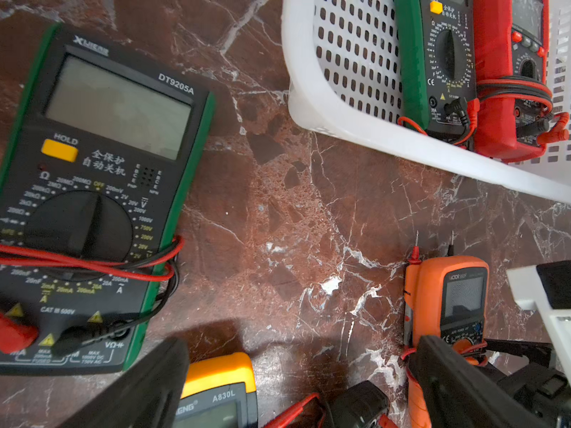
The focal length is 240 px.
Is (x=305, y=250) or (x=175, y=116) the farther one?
(x=305, y=250)

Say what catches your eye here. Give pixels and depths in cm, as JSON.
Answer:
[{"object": "large green multimeter", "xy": [82, 207], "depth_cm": 13.2}, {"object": "orange multimeter", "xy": [445, 293], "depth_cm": 21.6}, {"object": "white perforated basket", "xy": [368, 135], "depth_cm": 10.7}]

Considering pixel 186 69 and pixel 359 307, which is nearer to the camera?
pixel 186 69

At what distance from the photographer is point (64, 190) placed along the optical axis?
0.428ft

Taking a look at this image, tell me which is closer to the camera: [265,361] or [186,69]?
[186,69]

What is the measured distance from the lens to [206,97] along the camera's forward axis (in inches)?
6.24

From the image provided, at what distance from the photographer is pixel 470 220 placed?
29.1 centimetres

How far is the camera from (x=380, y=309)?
24.5cm

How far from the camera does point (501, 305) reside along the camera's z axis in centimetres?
32.0

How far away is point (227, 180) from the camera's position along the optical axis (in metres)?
0.189

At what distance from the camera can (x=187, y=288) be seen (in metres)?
0.182

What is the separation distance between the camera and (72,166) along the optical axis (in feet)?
0.432

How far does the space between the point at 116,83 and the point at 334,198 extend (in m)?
0.172

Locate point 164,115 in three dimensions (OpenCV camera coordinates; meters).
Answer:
(-0.073, -0.056, 0.150)

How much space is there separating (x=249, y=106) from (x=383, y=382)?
0.286 meters

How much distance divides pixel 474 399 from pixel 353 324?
181 millimetres

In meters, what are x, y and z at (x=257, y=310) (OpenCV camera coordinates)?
(-0.022, 0.075, 0.200)

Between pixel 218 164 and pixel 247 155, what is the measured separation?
0.075 feet
